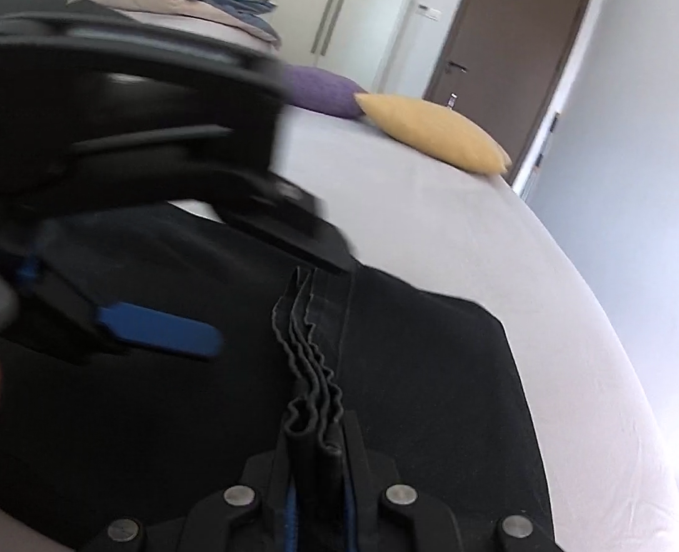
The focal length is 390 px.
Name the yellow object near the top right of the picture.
A pillow
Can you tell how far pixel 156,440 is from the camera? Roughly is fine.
roughly 17 cm
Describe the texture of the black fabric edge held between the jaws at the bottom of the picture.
Gathered and ruffled
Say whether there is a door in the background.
Yes, there is a brown door in the background.
